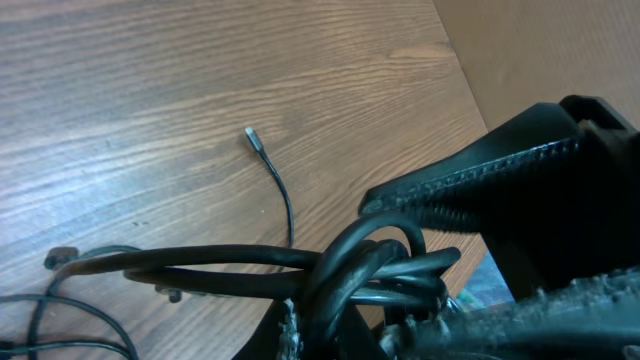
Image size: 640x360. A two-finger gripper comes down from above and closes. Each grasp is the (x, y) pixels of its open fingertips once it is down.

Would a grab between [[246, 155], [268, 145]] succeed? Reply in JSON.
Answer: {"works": true}

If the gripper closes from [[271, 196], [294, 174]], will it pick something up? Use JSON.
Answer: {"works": false, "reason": "misses"}

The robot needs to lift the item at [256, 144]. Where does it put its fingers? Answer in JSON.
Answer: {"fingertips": [[249, 159], [268, 144]]}

